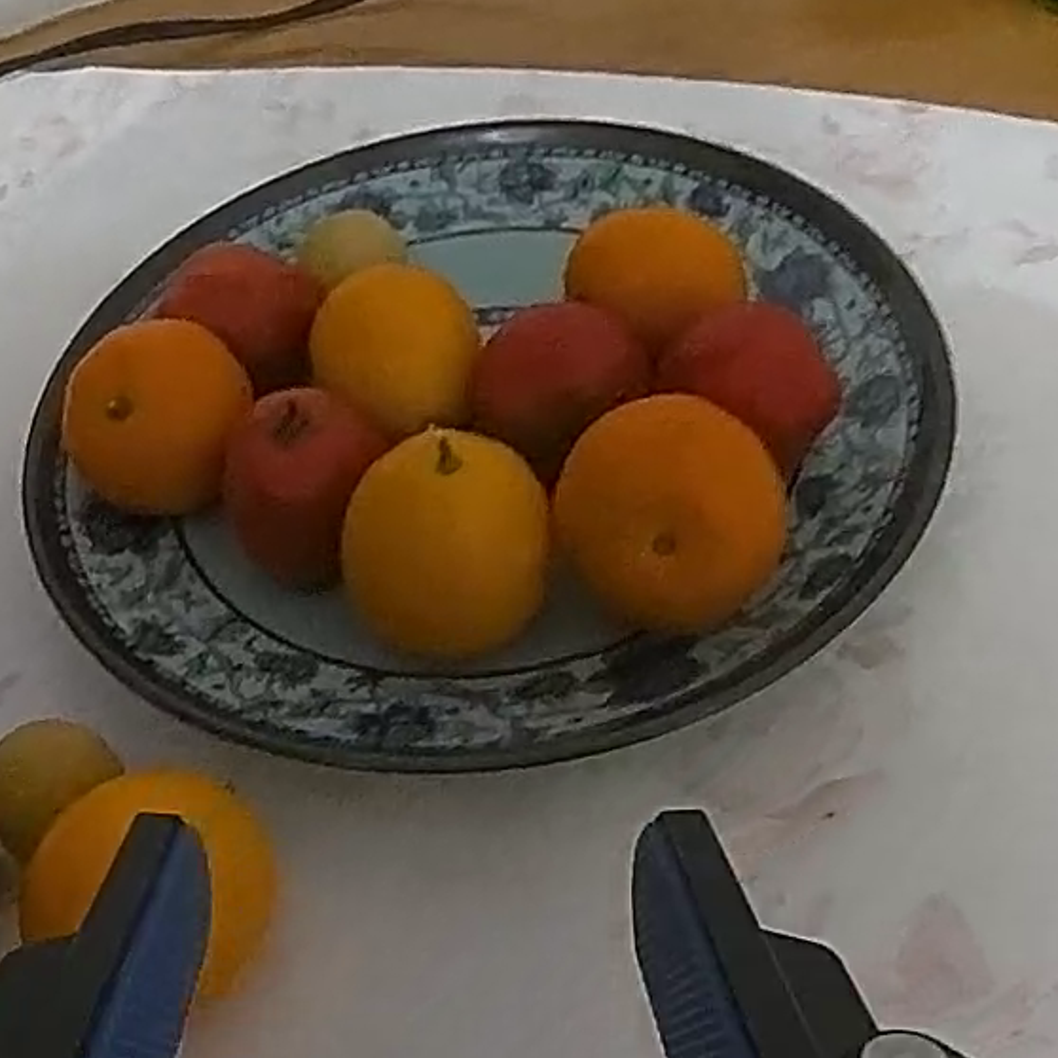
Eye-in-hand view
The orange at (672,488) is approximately 3.3 cm in width.
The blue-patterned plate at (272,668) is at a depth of 18.9 cm.
